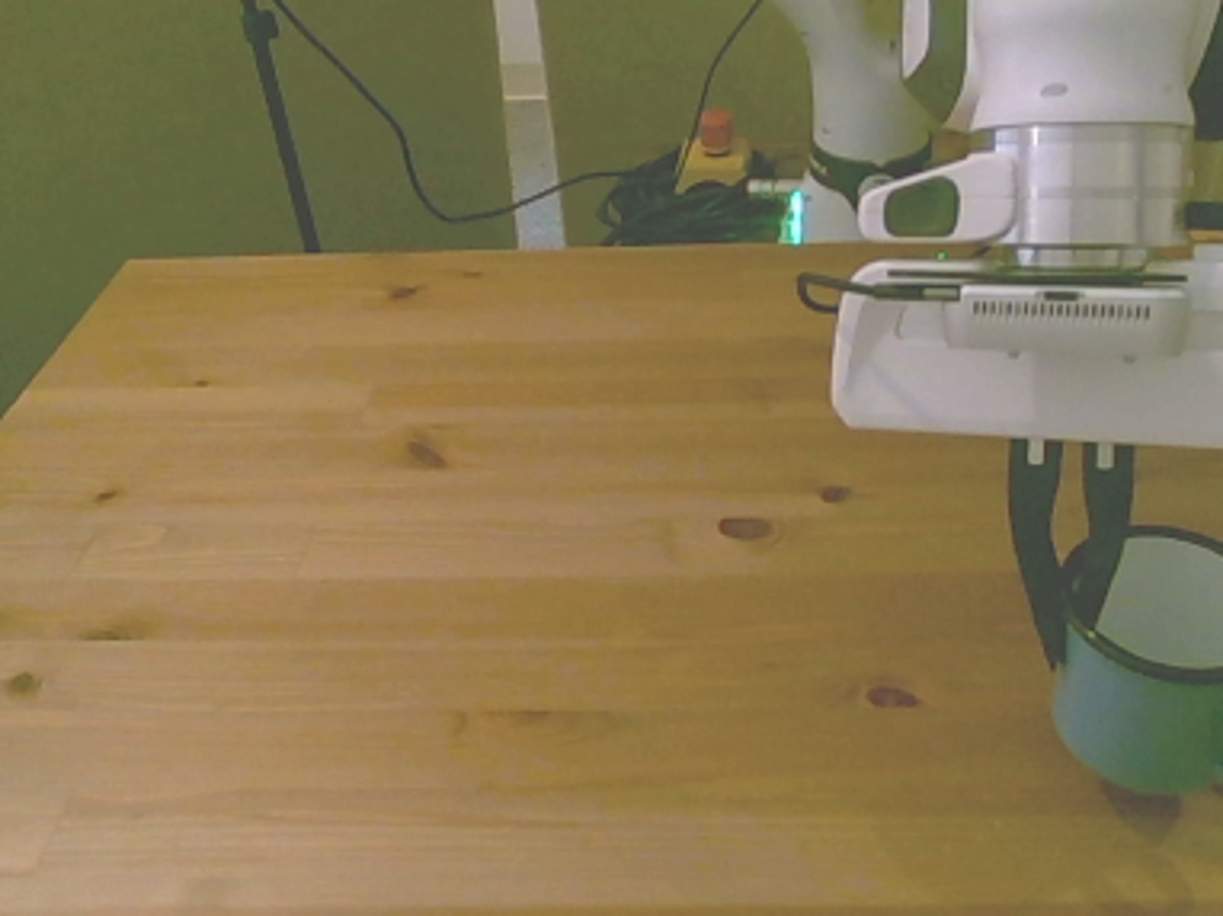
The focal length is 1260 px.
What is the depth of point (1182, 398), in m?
0.492
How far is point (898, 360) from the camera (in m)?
0.533
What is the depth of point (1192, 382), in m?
0.490
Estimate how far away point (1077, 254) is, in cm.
48.8
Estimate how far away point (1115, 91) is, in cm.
47.1
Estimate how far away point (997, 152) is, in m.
0.492
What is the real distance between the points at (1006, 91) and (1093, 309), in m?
0.093
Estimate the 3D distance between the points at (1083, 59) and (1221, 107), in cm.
13.2
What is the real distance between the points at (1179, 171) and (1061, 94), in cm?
5.6
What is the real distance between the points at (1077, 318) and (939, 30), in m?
0.136
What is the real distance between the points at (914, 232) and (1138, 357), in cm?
10.0
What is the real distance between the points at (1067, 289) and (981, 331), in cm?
4.3
